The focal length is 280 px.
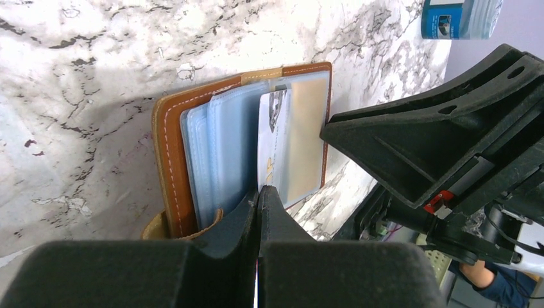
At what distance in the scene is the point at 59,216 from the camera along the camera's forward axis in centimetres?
9.9

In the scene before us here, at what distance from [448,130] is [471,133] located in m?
0.01

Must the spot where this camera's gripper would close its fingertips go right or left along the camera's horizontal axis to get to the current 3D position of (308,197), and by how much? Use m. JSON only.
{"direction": "right", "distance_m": 0.037}

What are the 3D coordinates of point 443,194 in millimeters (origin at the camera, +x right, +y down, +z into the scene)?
(108, 23, 176)

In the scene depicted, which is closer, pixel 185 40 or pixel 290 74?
pixel 185 40

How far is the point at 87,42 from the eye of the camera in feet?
0.30

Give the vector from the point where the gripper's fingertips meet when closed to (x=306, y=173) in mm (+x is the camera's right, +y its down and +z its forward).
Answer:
(31, -7, 58)

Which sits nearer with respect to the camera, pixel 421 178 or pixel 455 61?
pixel 421 178

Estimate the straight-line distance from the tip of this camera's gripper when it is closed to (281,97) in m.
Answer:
0.05

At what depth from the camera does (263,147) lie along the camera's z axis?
0.14m

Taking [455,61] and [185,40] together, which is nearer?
[185,40]

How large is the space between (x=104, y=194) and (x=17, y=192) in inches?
1.02

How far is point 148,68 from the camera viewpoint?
109 millimetres

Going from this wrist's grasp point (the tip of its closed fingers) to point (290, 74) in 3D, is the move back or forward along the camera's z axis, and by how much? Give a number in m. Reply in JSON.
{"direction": "forward", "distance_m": 0.020}

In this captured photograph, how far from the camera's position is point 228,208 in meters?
0.13

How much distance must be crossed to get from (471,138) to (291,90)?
106mm

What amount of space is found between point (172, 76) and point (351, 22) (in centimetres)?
15.9

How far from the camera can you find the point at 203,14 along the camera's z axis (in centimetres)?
12.0

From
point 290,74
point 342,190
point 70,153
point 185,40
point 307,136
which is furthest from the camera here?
point 342,190

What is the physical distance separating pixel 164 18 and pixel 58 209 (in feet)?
0.27

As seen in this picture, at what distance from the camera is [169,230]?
0.11 meters

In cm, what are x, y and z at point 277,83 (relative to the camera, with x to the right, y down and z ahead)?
(0.2, -4.1, 15.5)

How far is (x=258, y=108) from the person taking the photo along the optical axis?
0.14 meters

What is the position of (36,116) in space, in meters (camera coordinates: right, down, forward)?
(-0.075, -0.013, 0.087)

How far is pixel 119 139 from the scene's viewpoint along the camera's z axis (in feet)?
0.35

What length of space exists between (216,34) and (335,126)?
0.10 meters

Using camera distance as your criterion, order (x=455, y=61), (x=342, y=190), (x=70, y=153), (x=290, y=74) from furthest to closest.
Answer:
(x=455, y=61), (x=342, y=190), (x=290, y=74), (x=70, y=153)
